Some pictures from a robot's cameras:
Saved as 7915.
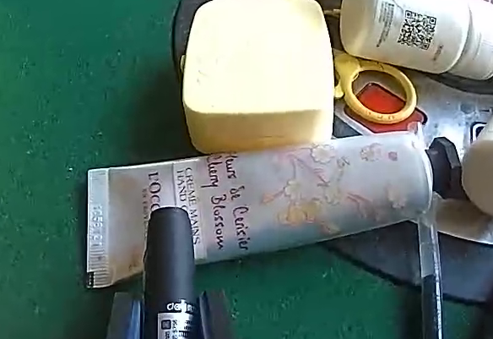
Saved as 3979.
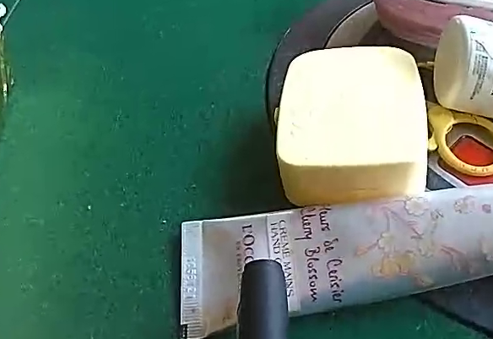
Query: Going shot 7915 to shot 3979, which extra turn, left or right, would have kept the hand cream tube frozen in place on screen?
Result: Right
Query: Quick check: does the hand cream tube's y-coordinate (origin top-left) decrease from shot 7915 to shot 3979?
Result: No
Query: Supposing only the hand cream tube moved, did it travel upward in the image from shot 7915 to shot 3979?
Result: No
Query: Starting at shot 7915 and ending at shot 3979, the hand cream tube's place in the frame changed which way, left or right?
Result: Right
